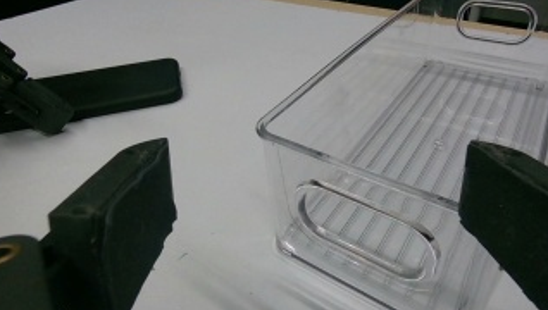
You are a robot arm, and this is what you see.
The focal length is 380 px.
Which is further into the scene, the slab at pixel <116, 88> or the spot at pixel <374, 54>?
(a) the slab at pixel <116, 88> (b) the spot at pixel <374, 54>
a
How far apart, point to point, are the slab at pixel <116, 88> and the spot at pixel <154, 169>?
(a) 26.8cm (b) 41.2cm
a
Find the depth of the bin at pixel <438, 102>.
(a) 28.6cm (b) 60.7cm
a
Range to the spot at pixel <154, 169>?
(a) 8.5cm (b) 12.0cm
a
